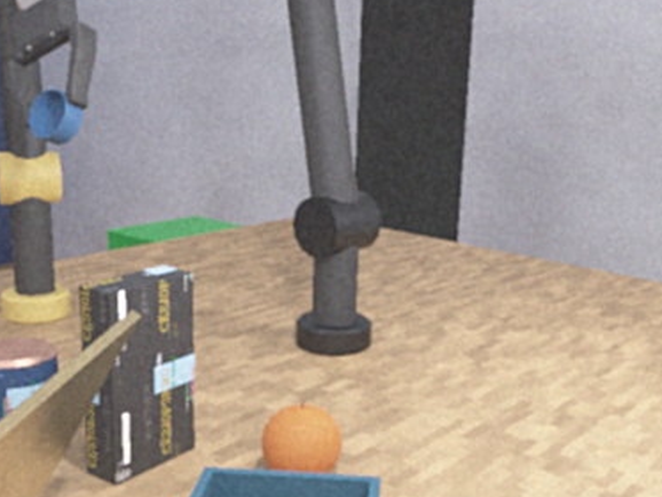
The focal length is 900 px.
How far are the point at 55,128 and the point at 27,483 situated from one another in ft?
1.39

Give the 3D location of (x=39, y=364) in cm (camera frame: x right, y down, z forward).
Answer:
(-25.3, 10.2, 79.4)

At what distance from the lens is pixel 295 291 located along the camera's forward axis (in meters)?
1.43

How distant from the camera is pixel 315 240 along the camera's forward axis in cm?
112.1

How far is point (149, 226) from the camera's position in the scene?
2273 millimetres

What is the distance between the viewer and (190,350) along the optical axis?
845 millimetres

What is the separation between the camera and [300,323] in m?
1.16

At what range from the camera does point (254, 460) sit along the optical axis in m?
0.85

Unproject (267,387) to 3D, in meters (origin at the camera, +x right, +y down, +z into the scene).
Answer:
(-0.073, 0.160, 1.030)

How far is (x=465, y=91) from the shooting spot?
2654 millimetres

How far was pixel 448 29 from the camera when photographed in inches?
103.46

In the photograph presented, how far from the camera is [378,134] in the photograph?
2844 mm

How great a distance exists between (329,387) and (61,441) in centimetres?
40.8

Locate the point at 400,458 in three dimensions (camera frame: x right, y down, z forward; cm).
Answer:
(6.7, 20.4, 85.8)
